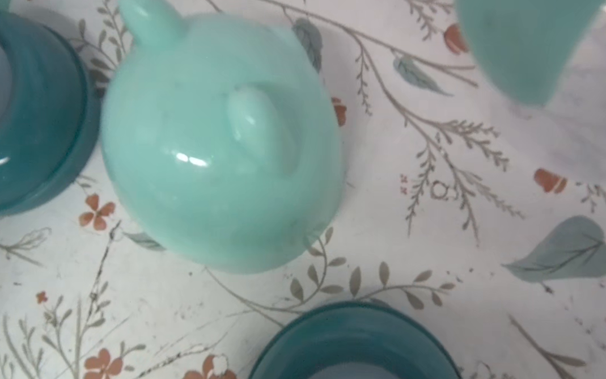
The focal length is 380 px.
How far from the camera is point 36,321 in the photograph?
0.434 feet

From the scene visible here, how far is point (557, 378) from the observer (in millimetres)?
106

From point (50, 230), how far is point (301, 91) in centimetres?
10.4

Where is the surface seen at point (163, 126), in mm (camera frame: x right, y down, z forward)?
(-31, -13, 92)

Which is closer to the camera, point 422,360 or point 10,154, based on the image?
point 422,360

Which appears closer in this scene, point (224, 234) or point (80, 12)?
point (224, 234)

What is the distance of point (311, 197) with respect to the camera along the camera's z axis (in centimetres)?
10.4

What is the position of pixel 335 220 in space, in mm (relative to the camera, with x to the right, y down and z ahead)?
(12, 10, 128)

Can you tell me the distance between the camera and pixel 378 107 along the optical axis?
0.449ft

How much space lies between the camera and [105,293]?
13.2 cm

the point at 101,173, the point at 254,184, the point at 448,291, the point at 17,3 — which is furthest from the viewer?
the point at 17,3

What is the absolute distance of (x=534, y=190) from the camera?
122mm

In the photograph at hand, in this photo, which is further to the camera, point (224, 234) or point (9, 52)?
point (9, 52)

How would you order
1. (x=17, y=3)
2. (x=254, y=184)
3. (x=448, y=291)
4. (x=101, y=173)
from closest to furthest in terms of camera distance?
(x=254, y=184) → (x=448, y=291) → (x=101, y=173) → (x=17, y=3)

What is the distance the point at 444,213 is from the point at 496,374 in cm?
5.0

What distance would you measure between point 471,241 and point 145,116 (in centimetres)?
10.1

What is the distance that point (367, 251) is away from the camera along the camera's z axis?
124mm

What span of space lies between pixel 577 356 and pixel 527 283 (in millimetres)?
25

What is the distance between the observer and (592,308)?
0.361ft

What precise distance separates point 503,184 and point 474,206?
0.040ft

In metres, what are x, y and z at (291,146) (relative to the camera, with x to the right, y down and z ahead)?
(-0.002, -0.009, 0.091)

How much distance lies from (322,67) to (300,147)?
0.192 feet

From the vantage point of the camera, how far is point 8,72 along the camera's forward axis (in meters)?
0.130
